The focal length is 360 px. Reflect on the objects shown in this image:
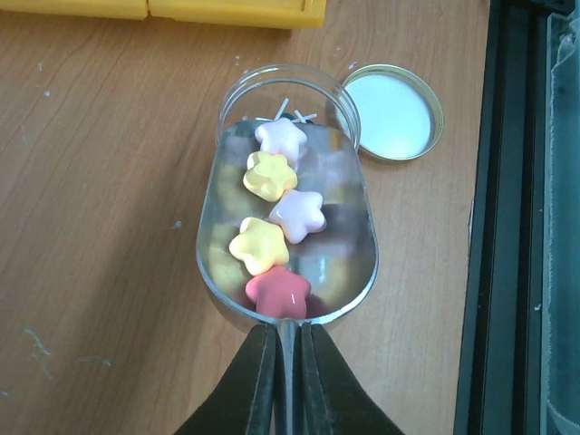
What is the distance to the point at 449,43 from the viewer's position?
1.041 ft

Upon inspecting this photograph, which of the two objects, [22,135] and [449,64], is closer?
[22,135]

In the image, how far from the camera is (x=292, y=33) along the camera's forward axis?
0.973 feet

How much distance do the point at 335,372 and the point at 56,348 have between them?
0.204 meters

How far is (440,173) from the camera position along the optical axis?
273mm

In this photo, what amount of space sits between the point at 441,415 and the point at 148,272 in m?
0.205

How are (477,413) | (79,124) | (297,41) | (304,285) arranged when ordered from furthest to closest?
1. (297,41)
2. (79,124)
3. (477,413)
4. (304,285)

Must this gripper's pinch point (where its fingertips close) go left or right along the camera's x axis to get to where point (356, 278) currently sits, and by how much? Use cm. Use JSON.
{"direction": "right", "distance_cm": 2.1}

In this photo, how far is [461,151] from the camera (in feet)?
0.926

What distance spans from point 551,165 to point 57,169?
0.376 metres

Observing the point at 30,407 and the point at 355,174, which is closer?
the point at 355,174

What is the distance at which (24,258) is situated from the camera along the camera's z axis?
216 mm

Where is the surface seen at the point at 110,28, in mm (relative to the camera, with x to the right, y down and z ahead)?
(-138, -150, 275)

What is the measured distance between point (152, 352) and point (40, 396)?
63 millimetres

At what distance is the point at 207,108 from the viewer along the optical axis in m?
0.264

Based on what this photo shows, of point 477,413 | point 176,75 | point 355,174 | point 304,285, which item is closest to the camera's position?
point 304,285

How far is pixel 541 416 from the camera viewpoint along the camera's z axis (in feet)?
0.743

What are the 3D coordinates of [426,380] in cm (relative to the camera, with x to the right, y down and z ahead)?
(8.9, 10.3, 22.5)

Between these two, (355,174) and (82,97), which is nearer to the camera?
(355,174)

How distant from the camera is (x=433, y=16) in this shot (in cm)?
32.5

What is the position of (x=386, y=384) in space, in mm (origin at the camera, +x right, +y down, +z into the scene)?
(63, 104, 221)

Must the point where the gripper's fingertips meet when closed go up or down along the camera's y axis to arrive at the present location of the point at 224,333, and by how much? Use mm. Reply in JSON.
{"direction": "down", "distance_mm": 36}

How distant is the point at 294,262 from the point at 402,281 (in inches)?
5.62

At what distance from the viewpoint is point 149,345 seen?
8.29 inches

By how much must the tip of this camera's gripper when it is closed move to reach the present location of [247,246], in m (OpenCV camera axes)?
(-0.014, -0.025, 0.025)

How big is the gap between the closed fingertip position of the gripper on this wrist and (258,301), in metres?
0.022

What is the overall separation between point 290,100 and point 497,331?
0.223 m
